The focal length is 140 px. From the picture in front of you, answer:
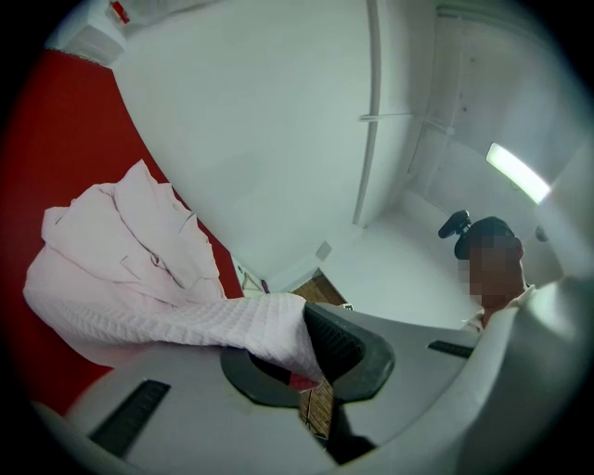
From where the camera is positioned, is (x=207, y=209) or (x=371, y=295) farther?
(x=371, y=295)

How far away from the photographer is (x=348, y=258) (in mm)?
1689

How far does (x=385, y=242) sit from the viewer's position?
1754 mm

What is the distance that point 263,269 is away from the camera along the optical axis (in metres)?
1.34

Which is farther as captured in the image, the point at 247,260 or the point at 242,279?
the point at 247,260

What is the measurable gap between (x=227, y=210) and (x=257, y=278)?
0.78m

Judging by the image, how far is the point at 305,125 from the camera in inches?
26.47

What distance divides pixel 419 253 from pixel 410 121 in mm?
1628

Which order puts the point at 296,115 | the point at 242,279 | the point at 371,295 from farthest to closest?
1. the point at 371,295
2. the point at 242,279
3. the point at 296,115

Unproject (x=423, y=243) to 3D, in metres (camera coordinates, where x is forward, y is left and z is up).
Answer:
(1.660, -1.791, -0.134)

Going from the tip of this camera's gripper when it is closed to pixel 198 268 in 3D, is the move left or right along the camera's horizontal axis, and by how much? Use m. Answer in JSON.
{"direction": "left", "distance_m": 0.371}

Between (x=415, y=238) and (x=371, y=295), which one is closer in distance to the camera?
(x=371, y=295)

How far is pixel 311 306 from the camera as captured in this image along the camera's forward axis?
0.10 metres

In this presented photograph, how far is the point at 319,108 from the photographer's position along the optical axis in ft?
2.07

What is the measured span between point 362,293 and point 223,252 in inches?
56.31

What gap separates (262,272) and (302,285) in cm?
60.0

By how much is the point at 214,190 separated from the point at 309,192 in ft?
2.12

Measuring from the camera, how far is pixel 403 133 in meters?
1.04

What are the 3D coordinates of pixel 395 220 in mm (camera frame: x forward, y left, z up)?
(1963, -1498, 222)

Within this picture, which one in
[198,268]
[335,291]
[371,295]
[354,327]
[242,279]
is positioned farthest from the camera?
[335,291]

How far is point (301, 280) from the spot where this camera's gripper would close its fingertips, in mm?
1610

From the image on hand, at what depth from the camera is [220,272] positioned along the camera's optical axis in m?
0.63

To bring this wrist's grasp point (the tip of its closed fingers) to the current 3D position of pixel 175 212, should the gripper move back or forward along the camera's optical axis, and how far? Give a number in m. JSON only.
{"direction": "forward", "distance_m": 0.348}

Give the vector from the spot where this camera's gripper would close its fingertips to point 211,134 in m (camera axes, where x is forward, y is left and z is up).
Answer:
(0.362, 0.399, 0.492)

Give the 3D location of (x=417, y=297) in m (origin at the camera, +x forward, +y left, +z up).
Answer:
(1.278, -1.357, -0.737)

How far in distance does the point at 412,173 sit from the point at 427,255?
1174 mm

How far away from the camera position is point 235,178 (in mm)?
671
